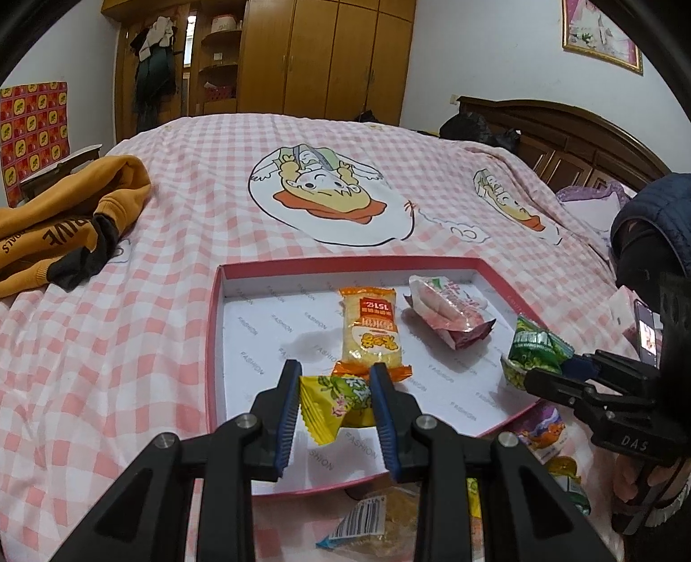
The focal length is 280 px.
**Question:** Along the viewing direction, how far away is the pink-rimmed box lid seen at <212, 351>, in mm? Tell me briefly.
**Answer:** Around 147 millimetres.

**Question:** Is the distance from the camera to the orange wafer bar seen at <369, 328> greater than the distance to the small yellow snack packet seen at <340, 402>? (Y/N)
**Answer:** Y.

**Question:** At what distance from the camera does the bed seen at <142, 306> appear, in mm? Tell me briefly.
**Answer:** Around 181 millimetres.

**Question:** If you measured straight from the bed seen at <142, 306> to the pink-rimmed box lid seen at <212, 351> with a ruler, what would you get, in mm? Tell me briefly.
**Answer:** About 96 millimetres apart.

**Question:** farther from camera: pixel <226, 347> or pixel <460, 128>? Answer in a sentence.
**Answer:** It's pixel <460, 128>.

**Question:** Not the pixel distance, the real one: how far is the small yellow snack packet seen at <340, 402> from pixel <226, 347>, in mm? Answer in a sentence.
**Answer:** The distance is about 106 millimetres.

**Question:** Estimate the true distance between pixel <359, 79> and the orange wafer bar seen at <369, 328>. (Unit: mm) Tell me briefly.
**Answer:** Looks like 2818 millimetres.

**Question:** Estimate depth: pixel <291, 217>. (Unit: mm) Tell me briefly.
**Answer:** 373 millimetres, roughly.

